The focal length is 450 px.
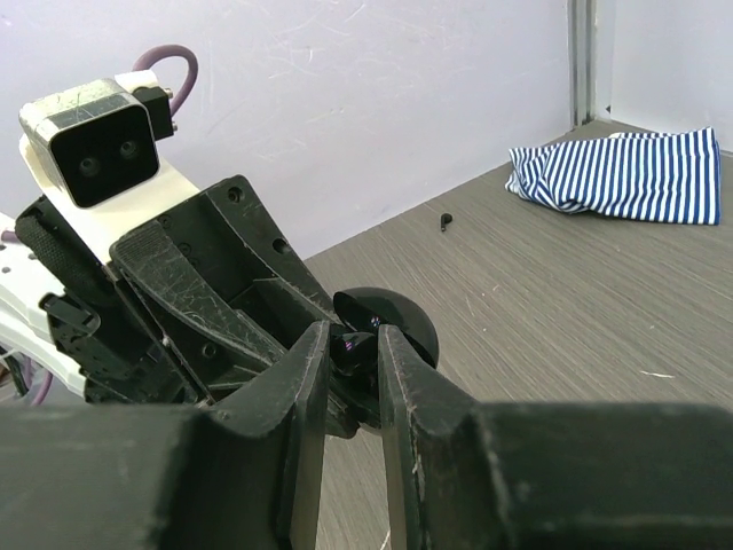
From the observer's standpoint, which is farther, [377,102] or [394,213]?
[394,213]

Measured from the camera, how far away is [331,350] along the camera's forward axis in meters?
0.154

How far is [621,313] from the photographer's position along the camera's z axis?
0.446m

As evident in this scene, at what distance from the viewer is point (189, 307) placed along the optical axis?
18.1 cm

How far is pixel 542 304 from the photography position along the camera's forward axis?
1.597ft

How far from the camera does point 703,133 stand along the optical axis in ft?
1.931

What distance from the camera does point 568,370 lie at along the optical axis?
0.415 metres

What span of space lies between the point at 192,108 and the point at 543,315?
50.2 cm

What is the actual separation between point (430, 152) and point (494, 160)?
0.133 m

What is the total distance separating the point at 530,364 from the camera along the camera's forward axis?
1.417 feet

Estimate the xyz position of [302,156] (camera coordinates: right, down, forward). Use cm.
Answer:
(-8.6, -18.4, 67.0)

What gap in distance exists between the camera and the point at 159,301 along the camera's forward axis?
0.179m

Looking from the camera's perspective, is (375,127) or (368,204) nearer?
(375,127)

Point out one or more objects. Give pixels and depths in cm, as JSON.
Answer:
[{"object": "small black earbud", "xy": [354, 353], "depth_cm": 15.4}]

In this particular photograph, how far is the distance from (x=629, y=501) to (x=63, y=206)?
0.226m

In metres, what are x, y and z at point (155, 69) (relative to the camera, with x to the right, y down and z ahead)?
(-0.255, -0.261, 0.553)

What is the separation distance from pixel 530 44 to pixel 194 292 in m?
0.731

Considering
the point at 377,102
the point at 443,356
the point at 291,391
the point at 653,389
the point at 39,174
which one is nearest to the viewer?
the point at 291,391
